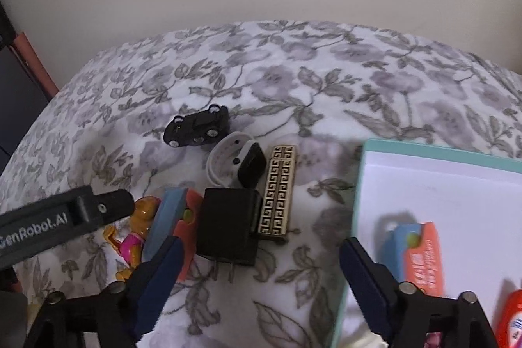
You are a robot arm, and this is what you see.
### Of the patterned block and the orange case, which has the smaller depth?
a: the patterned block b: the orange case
b

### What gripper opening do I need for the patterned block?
21 mm

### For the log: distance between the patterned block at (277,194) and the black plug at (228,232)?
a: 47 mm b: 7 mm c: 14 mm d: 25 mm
a

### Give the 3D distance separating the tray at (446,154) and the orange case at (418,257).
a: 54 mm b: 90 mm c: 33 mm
b

